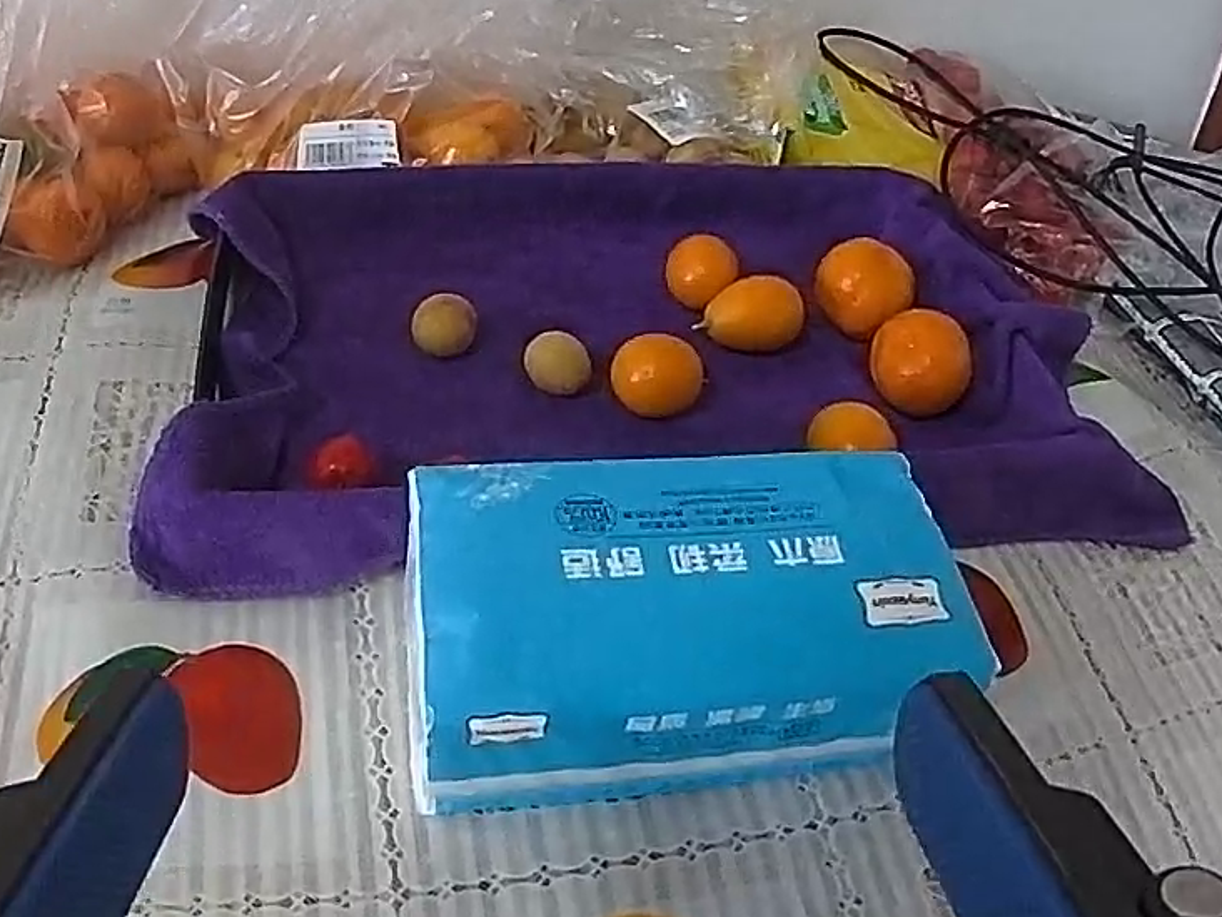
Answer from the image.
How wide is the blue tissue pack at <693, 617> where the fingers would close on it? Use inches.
Around 3.7 inches across.
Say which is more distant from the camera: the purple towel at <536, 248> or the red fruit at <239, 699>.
That would be the purple towel.
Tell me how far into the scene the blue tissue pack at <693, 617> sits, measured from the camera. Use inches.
Depth: 10.1 inches.
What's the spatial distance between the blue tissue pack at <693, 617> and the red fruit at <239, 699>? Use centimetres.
My estimate is 14.0 centimetres.
